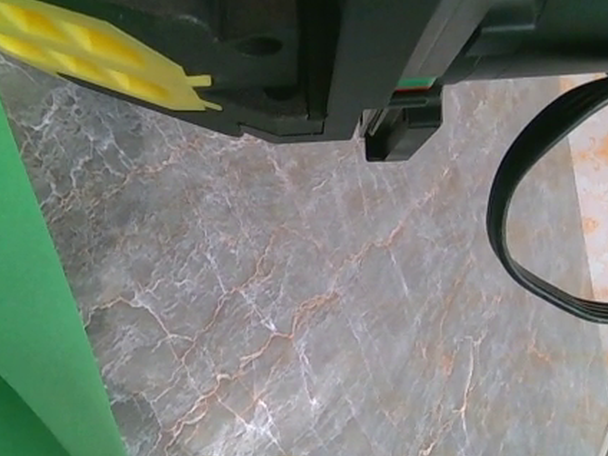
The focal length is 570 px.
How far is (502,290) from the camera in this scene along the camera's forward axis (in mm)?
339

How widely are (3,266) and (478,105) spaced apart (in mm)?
303

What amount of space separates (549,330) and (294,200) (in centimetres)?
29.8

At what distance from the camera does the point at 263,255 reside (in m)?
0.168

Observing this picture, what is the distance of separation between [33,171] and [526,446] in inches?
12.91

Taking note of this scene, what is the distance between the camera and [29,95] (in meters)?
0.114

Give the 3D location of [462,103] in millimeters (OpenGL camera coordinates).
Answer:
(85, 67, -324)

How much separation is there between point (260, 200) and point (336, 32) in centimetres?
11.2

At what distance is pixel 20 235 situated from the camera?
0.330 ft

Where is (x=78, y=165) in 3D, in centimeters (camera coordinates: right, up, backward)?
(-5.0, 1.4, -12.0)

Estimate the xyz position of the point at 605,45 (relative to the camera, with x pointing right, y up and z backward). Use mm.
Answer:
(40, 24, -82)

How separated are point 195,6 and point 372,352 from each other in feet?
0.546

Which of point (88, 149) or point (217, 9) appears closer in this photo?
point (217, 9)

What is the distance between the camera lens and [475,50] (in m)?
0.070

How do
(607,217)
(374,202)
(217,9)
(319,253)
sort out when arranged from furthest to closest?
(607,217)
(374,202)
(319,253)
(217,9)

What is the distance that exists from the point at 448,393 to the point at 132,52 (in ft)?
0.743

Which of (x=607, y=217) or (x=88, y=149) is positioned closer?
(x=88, y=149)

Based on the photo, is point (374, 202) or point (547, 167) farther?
point (547, 167)

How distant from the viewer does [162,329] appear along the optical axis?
13.3cm

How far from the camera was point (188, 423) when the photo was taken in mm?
134

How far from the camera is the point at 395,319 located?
22.8 centimetres

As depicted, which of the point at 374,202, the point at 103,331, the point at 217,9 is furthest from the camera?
the point at 374,202

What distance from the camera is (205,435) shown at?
0.454 ft
